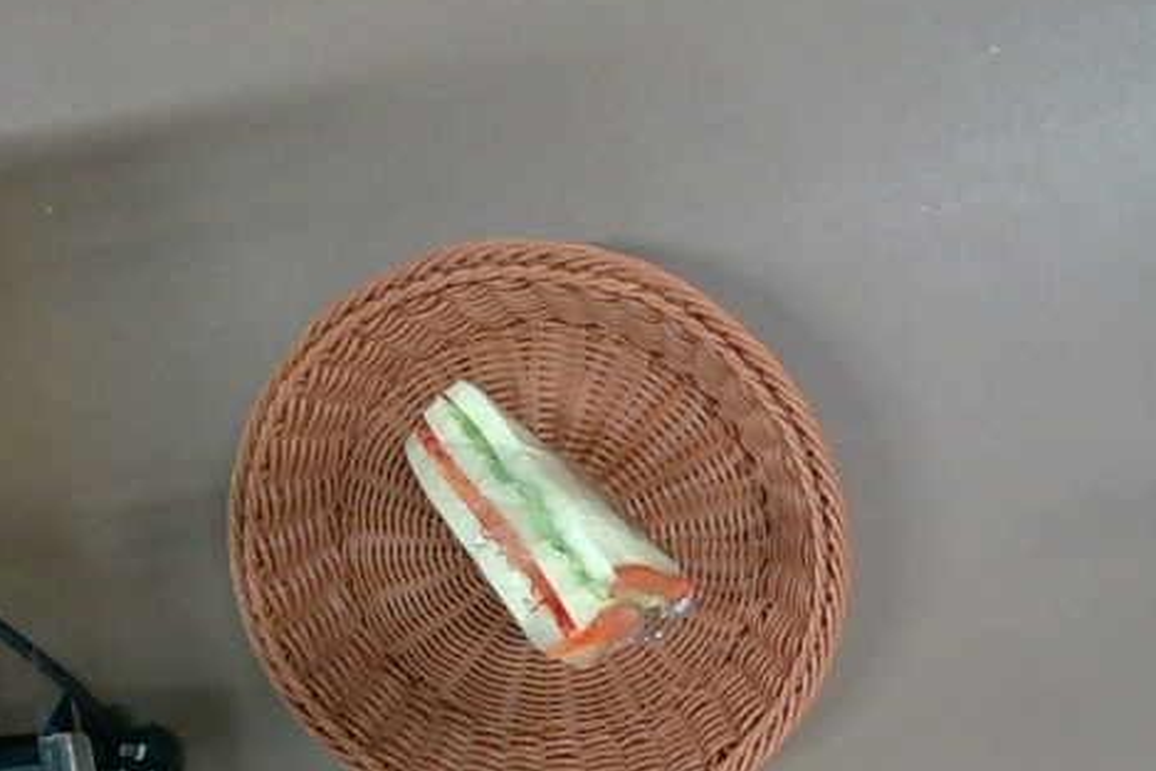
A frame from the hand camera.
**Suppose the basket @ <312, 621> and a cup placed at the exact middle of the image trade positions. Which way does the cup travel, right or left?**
left

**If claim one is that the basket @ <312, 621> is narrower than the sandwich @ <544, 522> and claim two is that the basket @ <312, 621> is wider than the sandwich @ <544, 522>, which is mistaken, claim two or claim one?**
claim one

